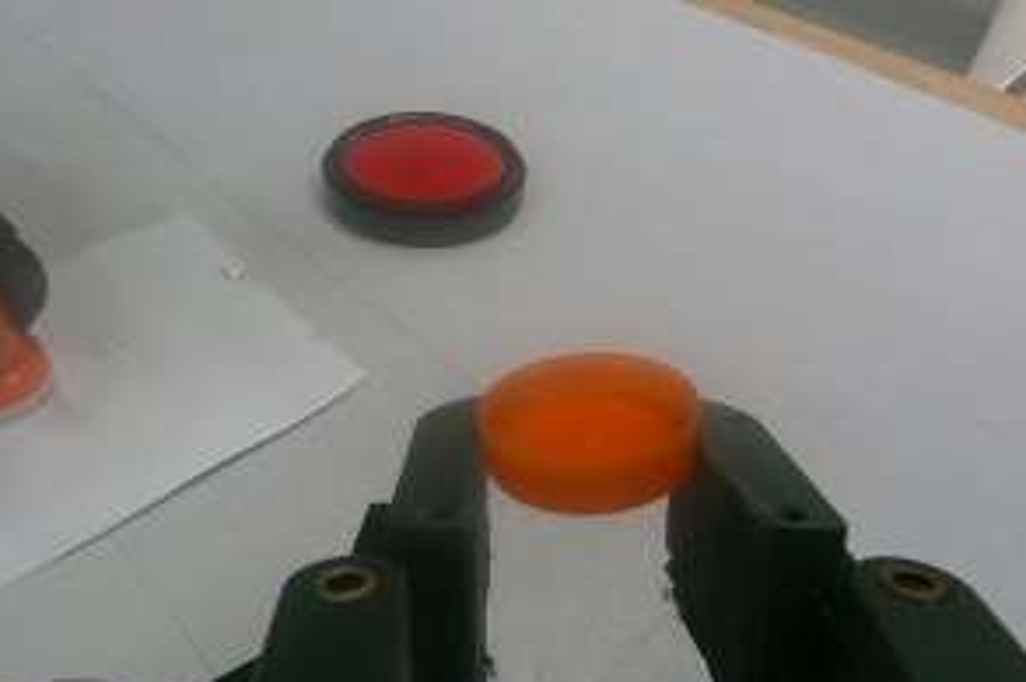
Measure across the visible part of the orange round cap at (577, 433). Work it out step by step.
Actual size ≈ 2.8 cm
Edges: (481, 433), (698, 433)
Apparent size = 698 - 481 = 217 px
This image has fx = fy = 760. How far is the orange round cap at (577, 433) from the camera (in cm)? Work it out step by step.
Depth = focal length * actual size / apparent size = 760 * 2.8 / 217 = 9.8 cm
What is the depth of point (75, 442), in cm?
18.2
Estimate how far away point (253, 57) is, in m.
0.334
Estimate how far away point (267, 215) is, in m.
0.253
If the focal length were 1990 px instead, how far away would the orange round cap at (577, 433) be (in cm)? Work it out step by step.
Depth = focal length * actual size / apparent size = 1990 * 2.8 / 217 = 25.7 cm
